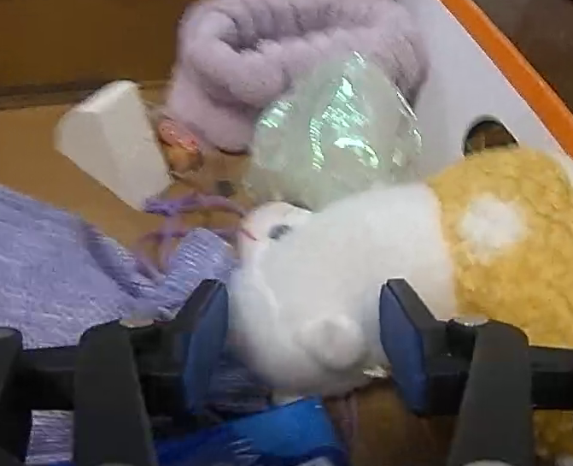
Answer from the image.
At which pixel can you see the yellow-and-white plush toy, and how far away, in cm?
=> [429, 260], 16.4cm
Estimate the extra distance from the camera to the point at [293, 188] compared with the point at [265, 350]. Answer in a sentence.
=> Seen from the camera, the point at [293, 188] lies further off than the point at [265, 350] by about 4.9cm.
